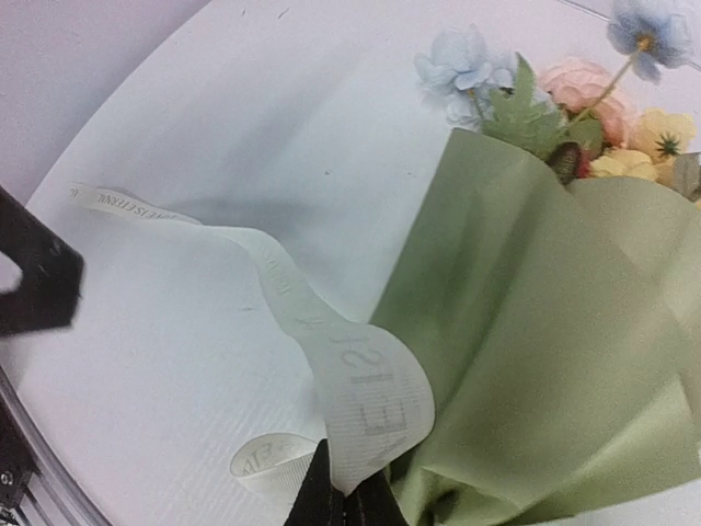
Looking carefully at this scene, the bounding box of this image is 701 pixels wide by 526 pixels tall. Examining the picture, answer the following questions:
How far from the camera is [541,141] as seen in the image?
7.80 inches

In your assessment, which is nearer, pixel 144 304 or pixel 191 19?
pixel 144 304

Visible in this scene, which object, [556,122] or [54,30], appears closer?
[556,122]

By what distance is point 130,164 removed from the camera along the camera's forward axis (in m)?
0.33

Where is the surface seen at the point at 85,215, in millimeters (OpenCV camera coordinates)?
(-259, -49, 319)

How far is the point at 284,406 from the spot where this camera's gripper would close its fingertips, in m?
0.14

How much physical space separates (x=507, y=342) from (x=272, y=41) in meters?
0.39

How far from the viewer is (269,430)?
0.22m

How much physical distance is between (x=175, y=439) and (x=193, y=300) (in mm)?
103

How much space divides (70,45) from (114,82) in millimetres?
85

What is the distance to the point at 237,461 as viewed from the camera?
8.28 inches

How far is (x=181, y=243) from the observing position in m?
0.28

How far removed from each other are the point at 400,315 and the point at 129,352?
0.21 meters

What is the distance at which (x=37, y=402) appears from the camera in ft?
0.83

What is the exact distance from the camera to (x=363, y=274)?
251 mm

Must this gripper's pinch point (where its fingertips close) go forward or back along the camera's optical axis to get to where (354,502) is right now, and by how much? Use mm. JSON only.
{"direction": "back", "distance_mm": 28}

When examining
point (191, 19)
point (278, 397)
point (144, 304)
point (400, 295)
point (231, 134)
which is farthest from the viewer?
point (191, 19)

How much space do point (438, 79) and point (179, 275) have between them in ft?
0.79

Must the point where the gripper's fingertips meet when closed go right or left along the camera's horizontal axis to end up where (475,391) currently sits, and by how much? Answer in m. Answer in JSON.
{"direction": "right", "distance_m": 0.045}

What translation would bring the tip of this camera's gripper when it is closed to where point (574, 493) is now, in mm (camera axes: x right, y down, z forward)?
(97, 48, 26)

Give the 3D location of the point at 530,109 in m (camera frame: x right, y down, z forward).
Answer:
(0.114, -0.094, 0.197)

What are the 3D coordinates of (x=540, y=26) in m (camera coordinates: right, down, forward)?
(0.220, -0.263, 0.323)

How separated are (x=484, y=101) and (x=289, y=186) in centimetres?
15.7

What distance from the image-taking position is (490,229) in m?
0.18

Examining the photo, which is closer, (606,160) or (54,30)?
(606,160)

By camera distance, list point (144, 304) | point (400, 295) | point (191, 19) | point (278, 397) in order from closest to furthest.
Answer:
point (400, 295) → point (278, 397) → point (144, 304) → point (191, 19)

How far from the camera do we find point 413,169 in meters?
0.27
